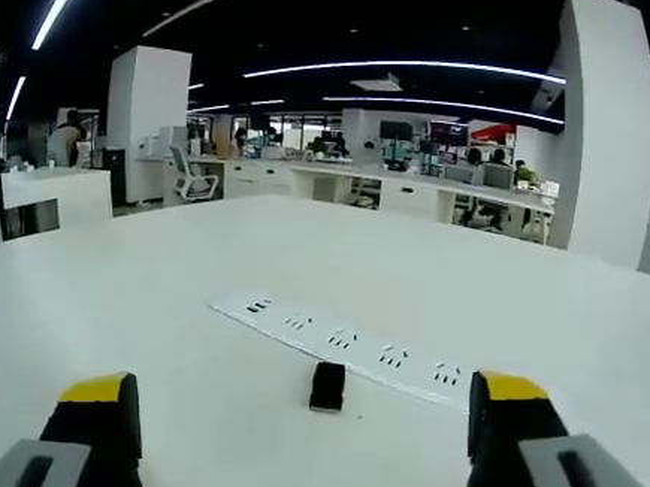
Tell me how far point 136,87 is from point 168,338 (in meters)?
4.99

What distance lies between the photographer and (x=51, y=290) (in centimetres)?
25.0

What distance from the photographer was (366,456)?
0.14 metres

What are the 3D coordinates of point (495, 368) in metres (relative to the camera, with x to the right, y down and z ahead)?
(0.138, 0.099, 0.213)

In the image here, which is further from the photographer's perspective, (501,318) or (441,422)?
(501,318)

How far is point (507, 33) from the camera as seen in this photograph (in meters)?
2.58

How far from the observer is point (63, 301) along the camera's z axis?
237 millimetres

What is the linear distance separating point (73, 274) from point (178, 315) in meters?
0.18

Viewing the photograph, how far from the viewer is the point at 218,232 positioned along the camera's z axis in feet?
1.77

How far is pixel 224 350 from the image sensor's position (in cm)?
21.9

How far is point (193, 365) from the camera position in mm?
196

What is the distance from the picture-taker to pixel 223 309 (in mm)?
279

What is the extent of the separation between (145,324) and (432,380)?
0.23 metres

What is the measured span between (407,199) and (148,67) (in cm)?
430.6

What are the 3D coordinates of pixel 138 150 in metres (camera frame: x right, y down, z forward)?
(-2.763, -1.412, 3.979)

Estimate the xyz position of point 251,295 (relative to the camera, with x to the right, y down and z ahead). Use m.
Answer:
(-0.075, 0.053, 0.317)

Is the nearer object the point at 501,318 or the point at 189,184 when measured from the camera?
the point at 501,318

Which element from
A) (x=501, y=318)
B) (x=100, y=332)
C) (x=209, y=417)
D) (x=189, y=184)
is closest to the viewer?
(x=209, y=417)

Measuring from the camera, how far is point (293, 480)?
4.69 inches

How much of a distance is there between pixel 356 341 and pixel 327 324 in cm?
3.4

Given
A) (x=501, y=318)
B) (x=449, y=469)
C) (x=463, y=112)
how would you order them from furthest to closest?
(x=463, y=112) > (x=501, y=318) > (x=449, y=469)

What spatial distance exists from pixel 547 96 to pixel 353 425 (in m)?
5.34

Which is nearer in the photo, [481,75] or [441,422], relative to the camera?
[441,422]
